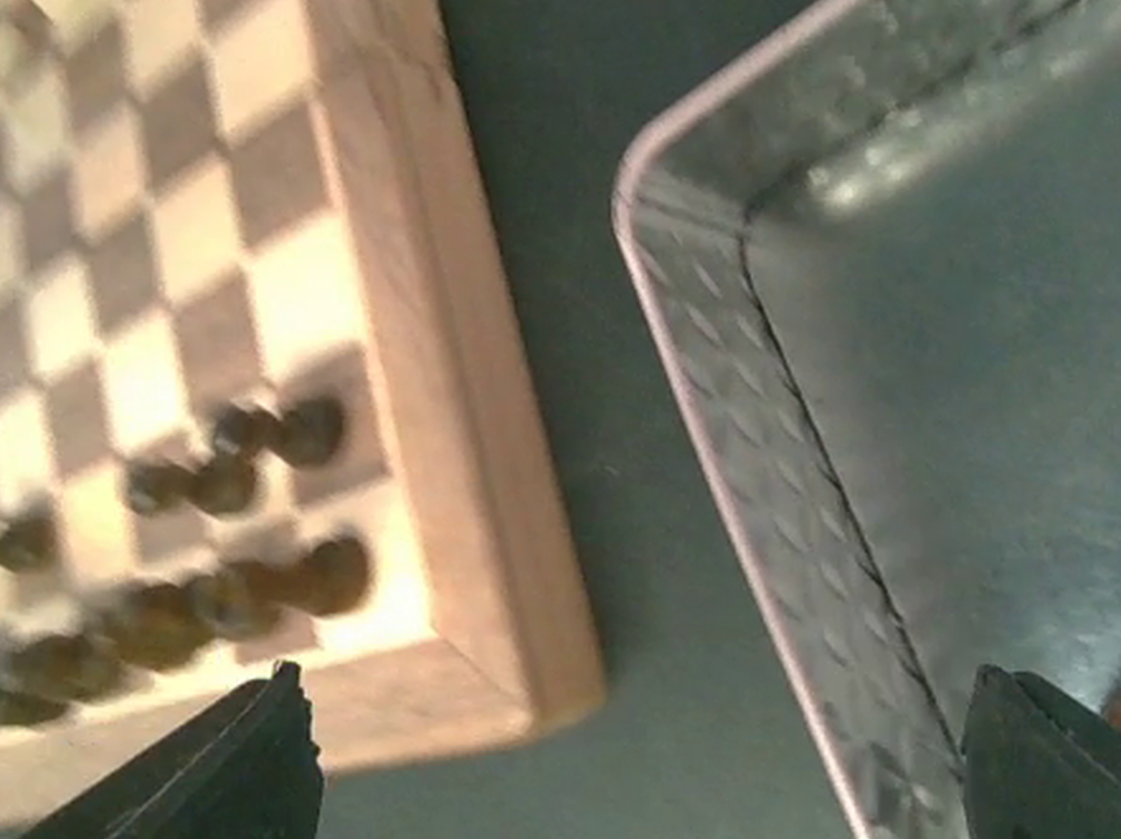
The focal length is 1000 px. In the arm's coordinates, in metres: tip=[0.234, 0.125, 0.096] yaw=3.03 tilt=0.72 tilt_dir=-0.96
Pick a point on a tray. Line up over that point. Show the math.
Tray: pixel (1030, 259)
Spot straight below the gripper: (821, 640)
Offset right in the picture: about 0.024 m
Offset up in the picture: about 0.057 m
Picture right, in the arm's axes = (cos(yaw), sin(yaw)) = (cos(3.03), sin(3.03)) = (-0.994, 0.111)
Picture up, in the arm's axes = (-sin(yaw), cos(yaw)) = (-0.111, -0.994)
Move = offset right * picture right + offset up * picture up = 0.024 * (-0.994, 0.111) + 0.057 * (-0.111, -0.994) = (-0.030, -0.054) m
Goal = tip + move = (0.234, 0.125) + (-0.030, -0.054) = (0.204, 0.071) m
Distance to move = sqrt((-0.030)^2 + (-0.054)^2) = 0.062 m
Lined up before the move (within 0.02 m)? 0.062 >= 0.02, so no
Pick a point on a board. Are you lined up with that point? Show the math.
Board: pixel (219, 201)
Spot straight below the gripper: (821, 640)
Offset right in the picture: about -0.150 m
Offset up in the picture: about 0.086 m
Picture right, in the arm's axes = (cos(yaw), sin(yaw)) = (cos(3.03), sin(3.03)) = (-0.994, 0.111)
Picture up, in the arm's axes = (-sin(yaw), cos(yaw)) = (-0.111, -0.994)
Move = offset right * picture right + offset up * picture up = -0.150 * (-0.994, 0.111) + 0.086 * (-0.111, -0.994) = (0.140, -0.102) m
Goal = tip + move = (0.234, 0.125) + (0.140, -0.102) = (0.374, 0.023) m
Distance to move = sqrt(0.140^2 + (-0.102)^2) = 0.173 m
Lined up (within 0.02 m)? 0.173 >= 0.02, so no
